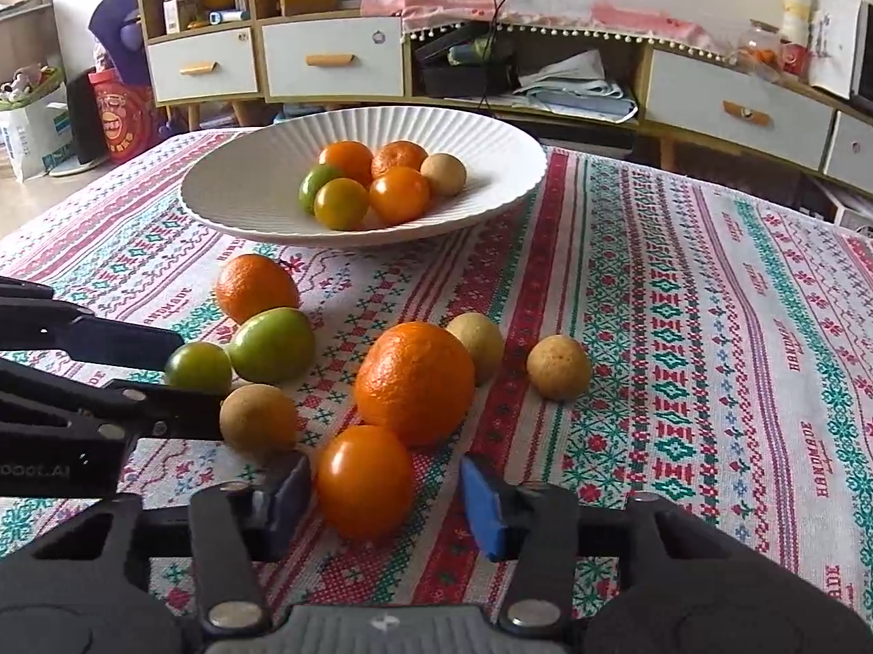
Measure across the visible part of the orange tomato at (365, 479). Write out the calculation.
True size: about 3.4 cm
Edge pixels: (365, 425), (365, 540)
Apparent size = 540 - 425 = 115 px
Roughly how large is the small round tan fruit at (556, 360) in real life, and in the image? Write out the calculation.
True size: about 2.5 cm
Edge pixels: (548, 336), (570, 400)
Apparent size = sqrt((570 - 548)^2 + (400 - 336)^2) = 68 px
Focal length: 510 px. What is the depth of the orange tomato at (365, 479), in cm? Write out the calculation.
Distance from the camera = focal length * true size / apparent size = 510 * 3.4 / 115 = 15.1 cm
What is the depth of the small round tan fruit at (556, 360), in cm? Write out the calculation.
Distance from the camera = focal length * true size / apparent size = 510 * 2.5 / 68 = 18.8 cm
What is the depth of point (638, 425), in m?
0.169
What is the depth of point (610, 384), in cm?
19.1
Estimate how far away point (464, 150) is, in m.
0.306
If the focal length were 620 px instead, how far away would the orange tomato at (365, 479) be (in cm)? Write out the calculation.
Distance from the camera = focal length * true size / apparent size = 620 * 3.4 / 115 = 18.3 cm
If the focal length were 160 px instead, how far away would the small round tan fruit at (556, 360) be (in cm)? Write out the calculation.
Distance from the camera = focal length * true size / apparent size = 160 * 2.5 / 68 = 5.9 cm
